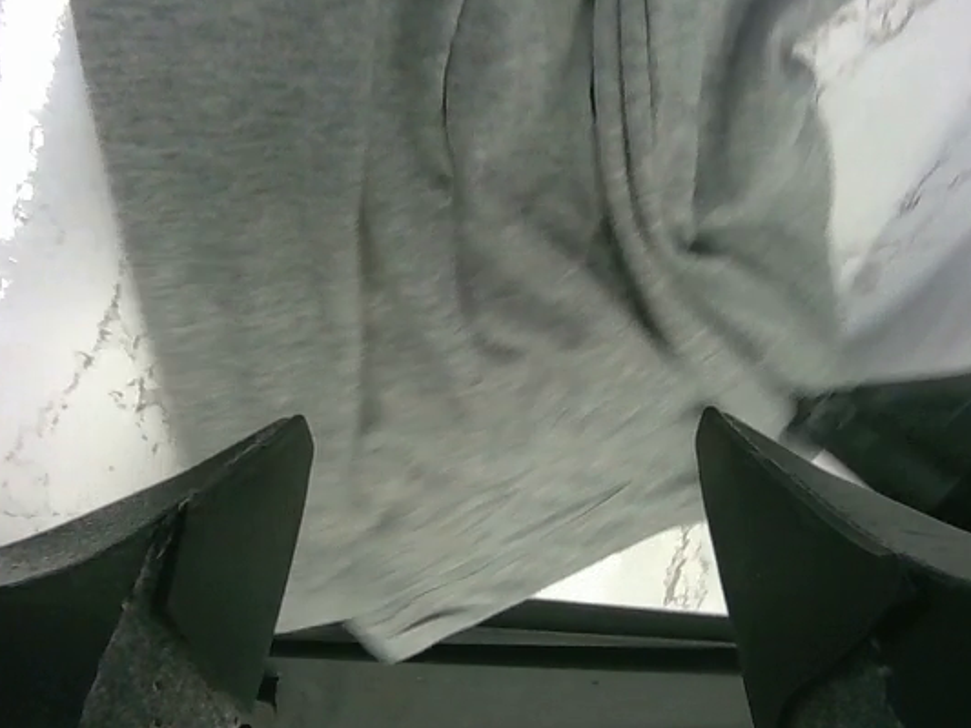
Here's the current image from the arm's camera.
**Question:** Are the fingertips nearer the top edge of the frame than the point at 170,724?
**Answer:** yes

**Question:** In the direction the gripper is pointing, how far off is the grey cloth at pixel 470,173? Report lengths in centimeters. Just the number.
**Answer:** 7.9

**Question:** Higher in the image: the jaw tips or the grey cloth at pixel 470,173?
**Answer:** the grey cloth at pixel 470,173

